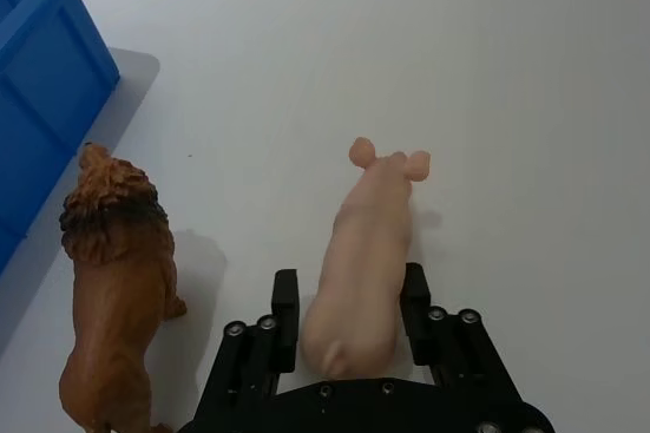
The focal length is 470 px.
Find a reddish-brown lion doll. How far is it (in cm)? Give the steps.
Location: (115, 296)
Edges: (73, 296), (178, 296)
Span in the image = 178 - 73 = 105 px
Physical span ≈ 3.4 cm
Distance = focal length × physical span / span in the image = 470 × 3.4 / 105 = 15.2 cm
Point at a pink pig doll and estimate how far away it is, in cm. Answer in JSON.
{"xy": [367, 261], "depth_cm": 15.8}
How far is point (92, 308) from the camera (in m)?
0.140
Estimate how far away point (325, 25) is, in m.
0.289
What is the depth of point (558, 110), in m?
0.236
